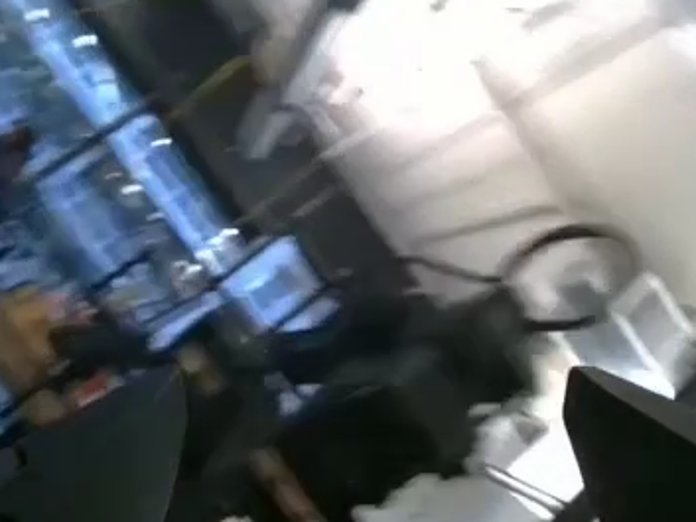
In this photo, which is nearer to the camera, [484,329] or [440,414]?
[440,414]

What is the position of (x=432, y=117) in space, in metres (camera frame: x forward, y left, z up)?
(3.571, -0.466, 0.795)

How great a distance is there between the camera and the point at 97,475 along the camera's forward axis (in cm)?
7.0

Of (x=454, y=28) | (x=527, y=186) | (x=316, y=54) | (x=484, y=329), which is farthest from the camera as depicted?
(x=527, y=186)

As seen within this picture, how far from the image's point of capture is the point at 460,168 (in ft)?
12.109

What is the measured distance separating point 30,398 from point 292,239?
3.070 meters

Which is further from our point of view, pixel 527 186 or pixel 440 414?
pixel 527 186

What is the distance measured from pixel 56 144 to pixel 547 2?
302.0 cm

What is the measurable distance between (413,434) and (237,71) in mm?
4451

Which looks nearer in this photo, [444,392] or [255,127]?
[444,392]

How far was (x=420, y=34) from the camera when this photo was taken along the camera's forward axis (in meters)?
3.222

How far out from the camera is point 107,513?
0.074 metres

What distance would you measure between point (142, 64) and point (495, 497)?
389.5 cm

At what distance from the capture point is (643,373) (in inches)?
113.60

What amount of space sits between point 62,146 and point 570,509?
4007mm

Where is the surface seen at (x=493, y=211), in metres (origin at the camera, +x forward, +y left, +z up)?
(3.720, -0.838, 0.283)

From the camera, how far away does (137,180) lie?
13.475ft

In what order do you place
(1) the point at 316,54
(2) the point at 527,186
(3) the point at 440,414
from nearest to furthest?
1. (3) the point at 440,414
2. (1) the point at 316,54
3. (2) the point at 527,186

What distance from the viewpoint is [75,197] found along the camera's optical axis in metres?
3.966

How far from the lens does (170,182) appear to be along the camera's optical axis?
4.183 m

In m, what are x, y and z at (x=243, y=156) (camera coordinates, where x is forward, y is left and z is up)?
(4.366, 0.717, 0.711)

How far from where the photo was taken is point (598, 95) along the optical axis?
8.570ft

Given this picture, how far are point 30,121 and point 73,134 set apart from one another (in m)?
0.271
